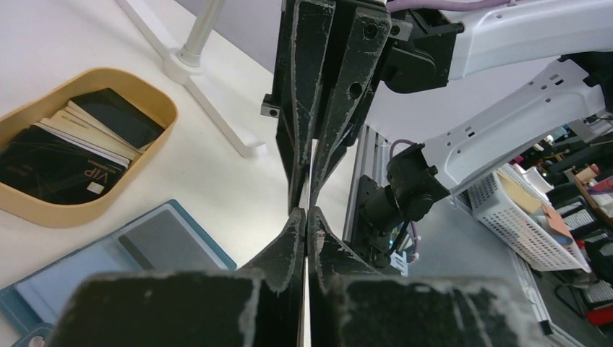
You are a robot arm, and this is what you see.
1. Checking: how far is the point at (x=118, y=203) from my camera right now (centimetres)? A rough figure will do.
Depth: 30 centimetres.
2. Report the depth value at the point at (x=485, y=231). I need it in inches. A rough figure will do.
The depth is 32 inches.
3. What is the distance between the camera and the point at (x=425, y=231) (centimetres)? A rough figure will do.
Roughly 62 centimetres from the viewpoint.
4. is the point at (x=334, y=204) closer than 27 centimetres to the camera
No
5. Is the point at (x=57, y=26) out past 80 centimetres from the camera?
No
